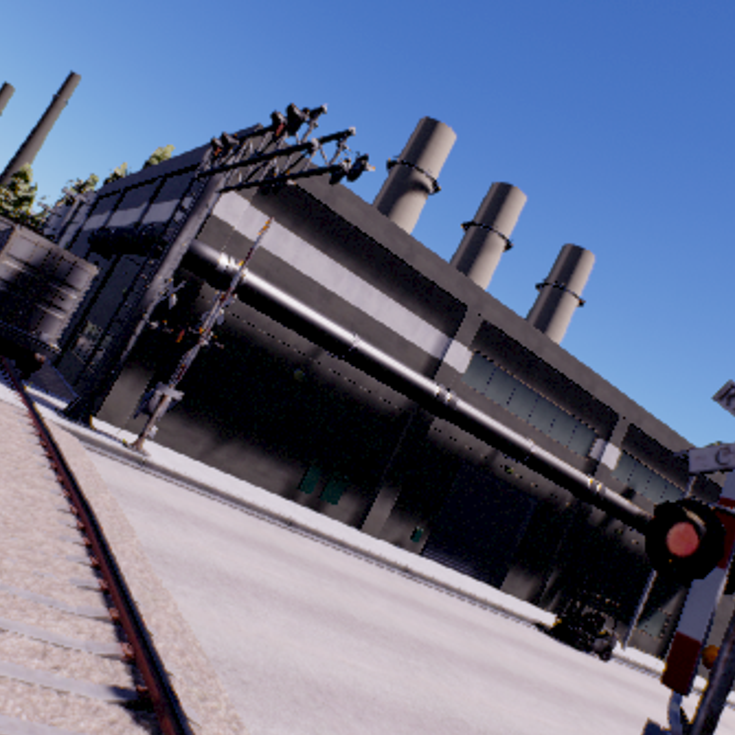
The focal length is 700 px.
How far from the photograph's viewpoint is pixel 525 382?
1229 inches

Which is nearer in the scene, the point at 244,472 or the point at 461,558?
the point at 244,472

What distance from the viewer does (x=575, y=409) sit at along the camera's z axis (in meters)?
33.1

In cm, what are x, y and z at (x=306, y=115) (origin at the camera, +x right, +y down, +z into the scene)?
(-119, -499, 1357)

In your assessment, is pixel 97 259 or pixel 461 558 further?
pixel 97 259

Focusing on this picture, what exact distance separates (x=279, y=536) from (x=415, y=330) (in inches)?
437

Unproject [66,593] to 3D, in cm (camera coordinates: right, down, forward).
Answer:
(-348, 260, 839)

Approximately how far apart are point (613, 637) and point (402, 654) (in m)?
17.9

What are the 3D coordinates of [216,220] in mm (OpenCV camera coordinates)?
(-4963, -4886, 22968)

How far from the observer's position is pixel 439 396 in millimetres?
27008

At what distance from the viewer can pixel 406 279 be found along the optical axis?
2730 cm

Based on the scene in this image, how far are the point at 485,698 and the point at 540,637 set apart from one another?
13495mm

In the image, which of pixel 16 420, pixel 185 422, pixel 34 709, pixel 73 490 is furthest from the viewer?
pixel 185 422

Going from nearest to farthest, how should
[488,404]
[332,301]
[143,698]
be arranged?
[143,698] < [332,301] < [488,404]

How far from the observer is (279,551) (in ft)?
57.8

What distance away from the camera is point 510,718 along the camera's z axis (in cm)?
1325

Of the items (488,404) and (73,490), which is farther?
(488,404)

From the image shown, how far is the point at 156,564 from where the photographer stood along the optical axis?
38.2 feet

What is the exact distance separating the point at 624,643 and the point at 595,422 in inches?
415

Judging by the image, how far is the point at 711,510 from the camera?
6.31 metres

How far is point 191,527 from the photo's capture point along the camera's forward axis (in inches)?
609

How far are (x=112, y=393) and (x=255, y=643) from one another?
13861 mm

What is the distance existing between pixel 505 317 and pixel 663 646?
73.1ft
